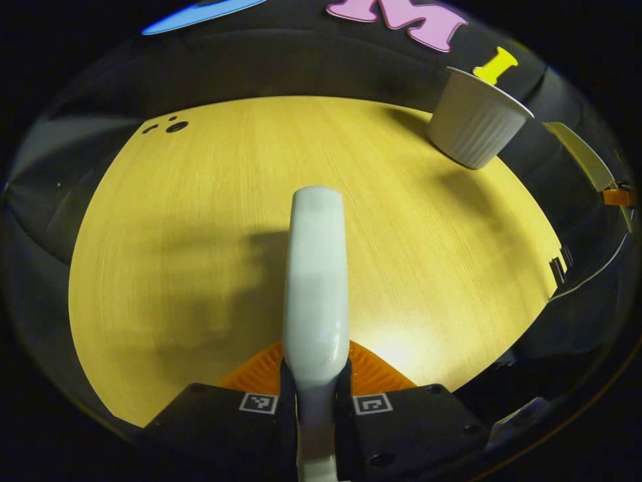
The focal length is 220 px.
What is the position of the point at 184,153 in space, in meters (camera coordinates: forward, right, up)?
(0.270, -0.219, 0.164)

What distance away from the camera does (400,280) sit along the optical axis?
8.61 inches

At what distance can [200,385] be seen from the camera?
6.2 cm

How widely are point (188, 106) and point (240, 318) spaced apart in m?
0.57

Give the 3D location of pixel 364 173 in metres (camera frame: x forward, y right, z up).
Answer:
(0.296, 0.064, 0.112)

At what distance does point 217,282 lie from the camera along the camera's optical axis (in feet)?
0.62

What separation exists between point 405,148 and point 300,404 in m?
0.45

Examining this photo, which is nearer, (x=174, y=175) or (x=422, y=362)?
(x=422, y=362)

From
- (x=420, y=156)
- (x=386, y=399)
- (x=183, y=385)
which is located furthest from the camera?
(x=420, y=156)

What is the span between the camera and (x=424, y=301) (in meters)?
0.21

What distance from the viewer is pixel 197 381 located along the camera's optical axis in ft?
0.44

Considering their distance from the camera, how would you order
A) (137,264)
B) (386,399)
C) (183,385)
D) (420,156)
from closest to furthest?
(386,399), (183,385), (137,264), (420,156)

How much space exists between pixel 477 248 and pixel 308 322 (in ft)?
0.97

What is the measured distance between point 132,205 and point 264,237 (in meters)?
0.21

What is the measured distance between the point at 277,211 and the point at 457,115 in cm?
43.4

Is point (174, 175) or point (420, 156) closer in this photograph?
point (174, 175)

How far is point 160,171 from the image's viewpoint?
24.4 centimetres

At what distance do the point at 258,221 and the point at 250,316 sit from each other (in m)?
0.12

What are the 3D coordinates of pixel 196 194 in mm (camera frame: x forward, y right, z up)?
(234, -157, 69)

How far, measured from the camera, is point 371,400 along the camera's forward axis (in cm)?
6.1

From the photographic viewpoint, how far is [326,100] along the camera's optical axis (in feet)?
1.41

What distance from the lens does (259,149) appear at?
294 mm

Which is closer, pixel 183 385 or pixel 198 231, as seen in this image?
pixel 183 385
